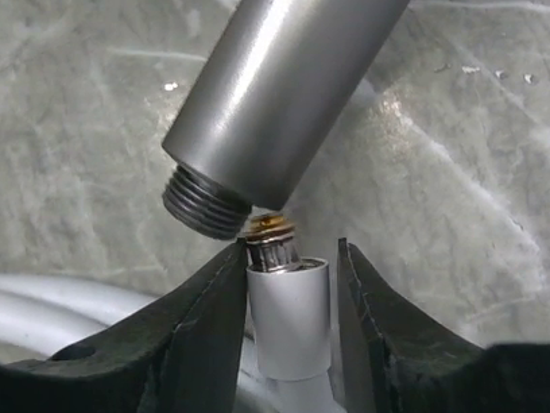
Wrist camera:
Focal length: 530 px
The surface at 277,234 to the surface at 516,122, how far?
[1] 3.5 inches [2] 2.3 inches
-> 1
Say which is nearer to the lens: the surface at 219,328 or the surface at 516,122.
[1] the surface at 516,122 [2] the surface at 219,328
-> 2
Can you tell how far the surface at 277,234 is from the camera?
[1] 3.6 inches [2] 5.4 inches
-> 2
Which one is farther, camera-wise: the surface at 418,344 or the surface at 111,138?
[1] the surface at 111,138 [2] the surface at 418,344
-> 1
